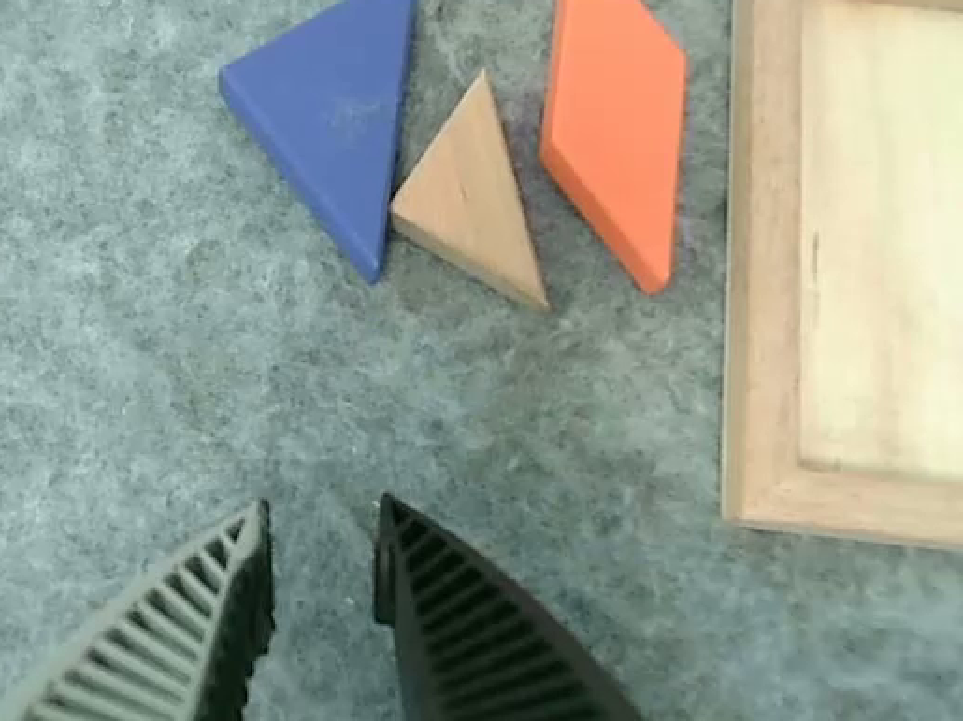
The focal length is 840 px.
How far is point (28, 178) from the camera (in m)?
0.163
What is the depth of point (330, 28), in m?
0.161
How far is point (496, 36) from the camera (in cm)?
17.3
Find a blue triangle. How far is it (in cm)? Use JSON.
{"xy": [337, 96], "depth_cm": 15.8}
